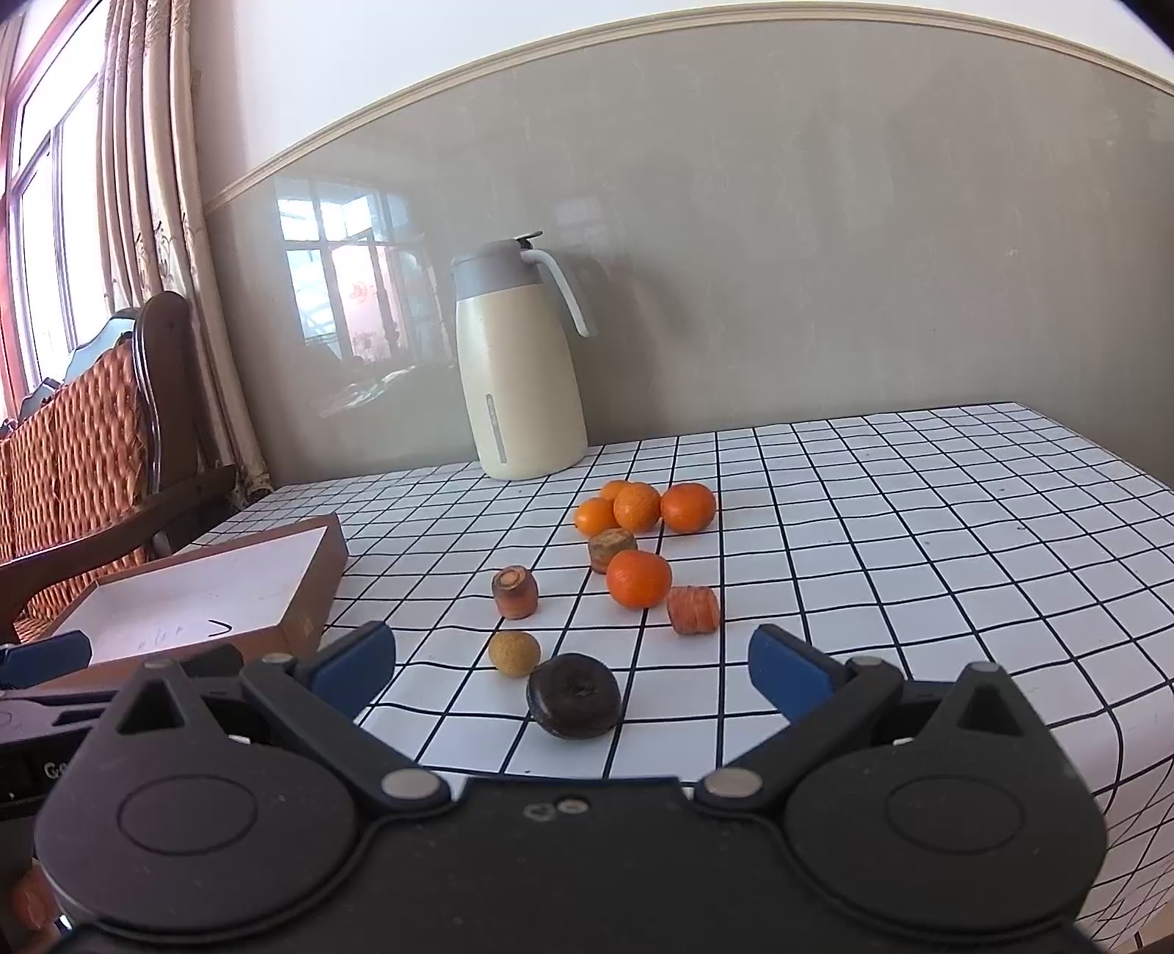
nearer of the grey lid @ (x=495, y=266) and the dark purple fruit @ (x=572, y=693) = The dark purple fruit.
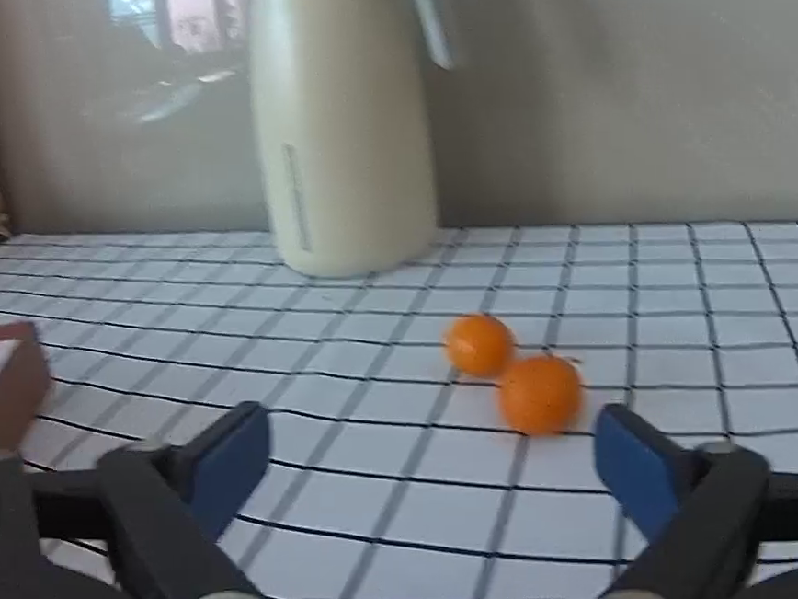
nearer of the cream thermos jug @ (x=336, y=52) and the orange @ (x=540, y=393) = The orange.
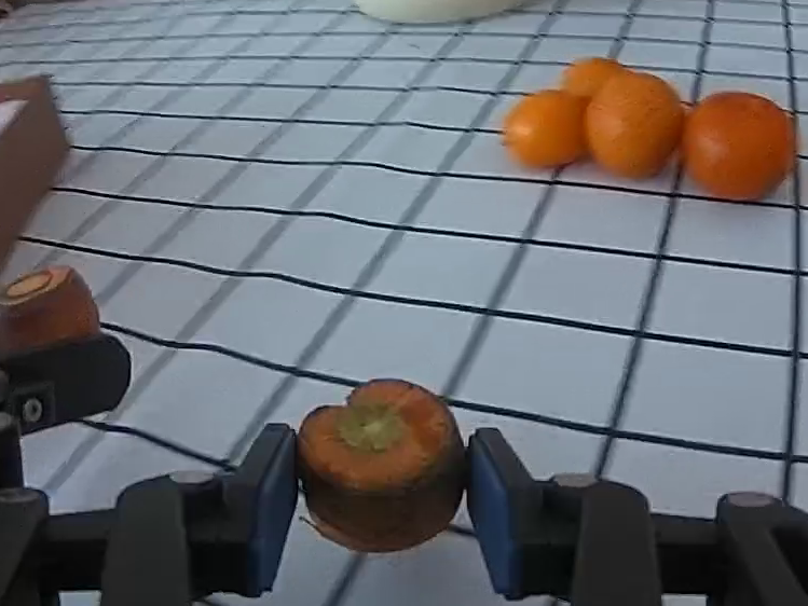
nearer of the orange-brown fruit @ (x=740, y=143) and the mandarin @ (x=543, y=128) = The orange-brown fruit.
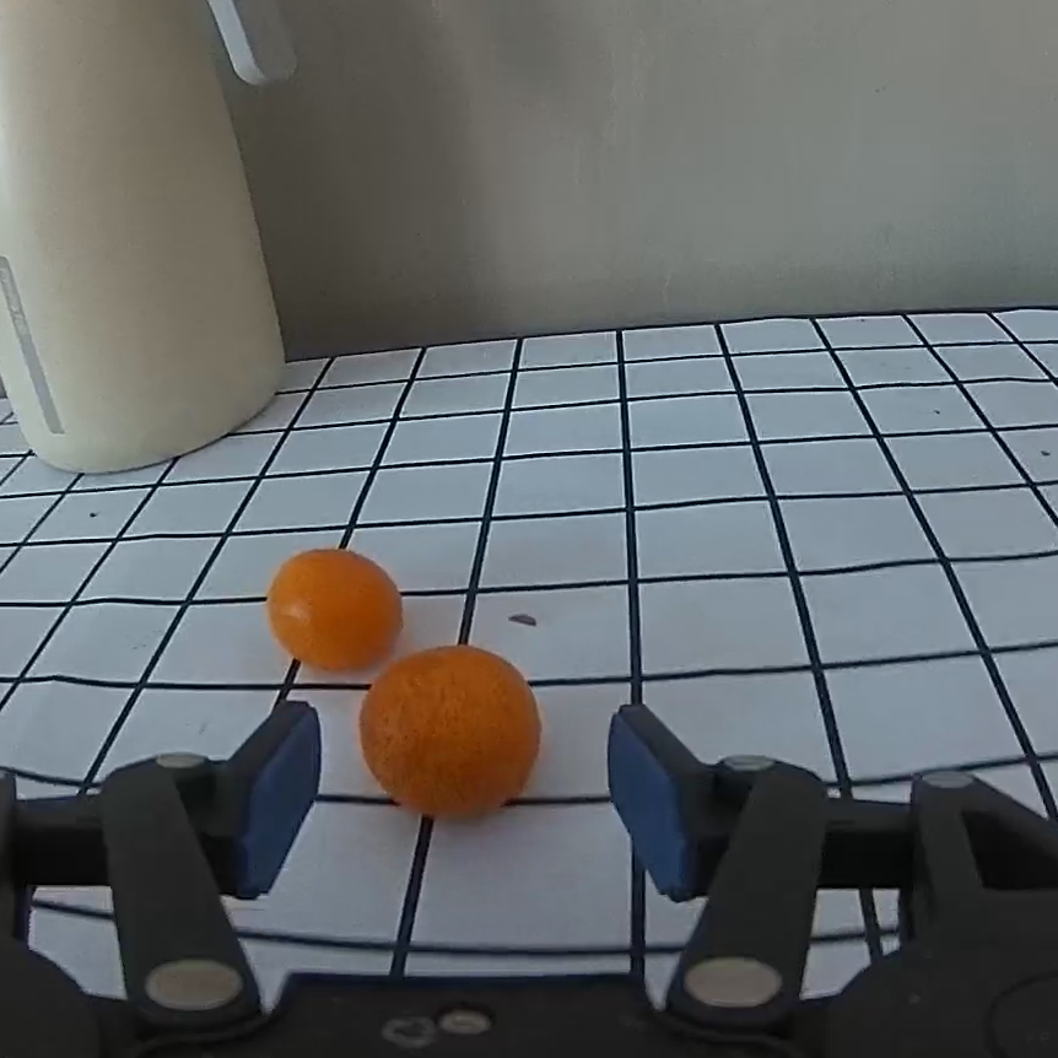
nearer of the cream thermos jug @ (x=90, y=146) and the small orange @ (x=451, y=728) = The small orange.
